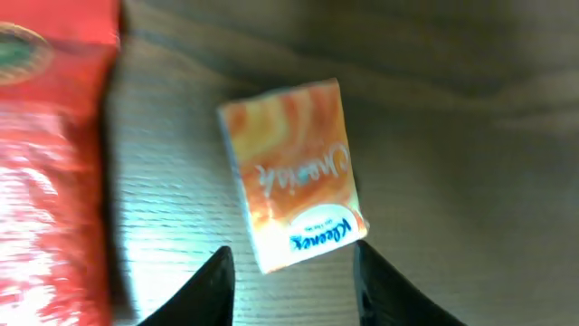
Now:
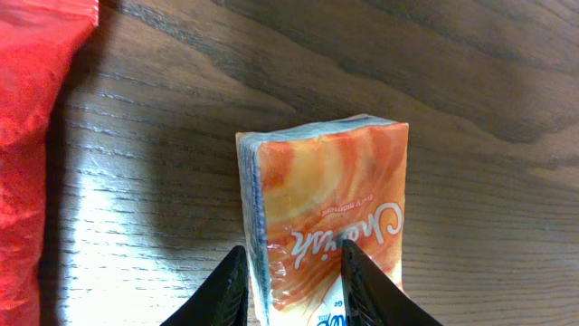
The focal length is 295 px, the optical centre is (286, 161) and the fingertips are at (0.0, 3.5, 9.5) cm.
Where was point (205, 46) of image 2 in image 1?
[191, 51]
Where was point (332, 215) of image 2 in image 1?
[288, 155]
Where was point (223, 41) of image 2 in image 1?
[202, 46]
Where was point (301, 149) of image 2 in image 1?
[252, 107]
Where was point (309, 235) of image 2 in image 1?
[272, 170]
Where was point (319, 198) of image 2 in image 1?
[273, 143]
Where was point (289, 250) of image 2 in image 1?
[257, 181]
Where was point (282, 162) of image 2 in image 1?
[240, 118]
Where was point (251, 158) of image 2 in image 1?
[221, 118]
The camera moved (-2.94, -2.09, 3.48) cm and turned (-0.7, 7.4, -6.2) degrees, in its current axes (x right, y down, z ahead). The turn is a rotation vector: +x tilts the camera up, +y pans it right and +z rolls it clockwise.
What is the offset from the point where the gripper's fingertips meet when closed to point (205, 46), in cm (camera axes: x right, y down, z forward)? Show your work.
Match in image 1: (191, 51)
Lens distortion: small
Corrected for the turn = (191, 51) rotated by (0.7, -7.4, 6.2) degrees = (160, 29)
Disparity in x = 160 - 205 = -45 px
Pixels from centre = 160 - 286 = -126 px
Depth = (focal length × move right - pixels from centre × move ahead) / disparity = (295 × (-2.94) - (-126) × 3.48) / (-45) = (-867.3 - (-438.48)) / (-45) = -428.82 / (-45) = 9.5 cm
Right of the camera = (x - centre x) × depth / focal length = (205 - 286) × 9.5 / 295 = -2.6 cm
Down from the camera = (y - centre y) × depth / focal length = (46 - 161) × 9.5 / 295 = -3.7 cm
From the fingertips = (right, down, depth) - fingertips = (-2.6, -3.7, 9.5) - (0.0, 3.5, 9.5) = (-2.6, -7.2, 0.0) cm
Between the fingers? no
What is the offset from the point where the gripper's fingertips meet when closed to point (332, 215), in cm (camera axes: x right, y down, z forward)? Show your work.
Match in image 1: (288, 155)
Lens distortion: small
Corrected for the turn = (288, 155) rotated by (0.7, -7.4, 6.2) degrees = (251, 150)
Disparity in x = 251 - 332 = -81 px
Pixels from centre = 251 - 286 = -35 px
Depth = (focal length × move right - pixels from centre × move ahead) / disparity = (295 × (-2.94) - (-35) × 3.48) / (-81) = (-867.3 - (-121.8)) / (-81) = -745.5 / (-81) = 9.2 cm
Right of the camera = (x - centre x) × depth / focal length = (332 - 286) × 9.2 / 295 = 1.4 cm
Down from the camera = (y - centre y) × depth / focal length = (215 - 161) × 9.2 / 295 = 1.7 cm
From the fingertips = (right, down, depth) - fingertips = (1.4, 1.7, 9.2) - (0.0, 3.5, 9.5) = (1.4, -1.8, -0.3) cm
Between the fingers? maybe
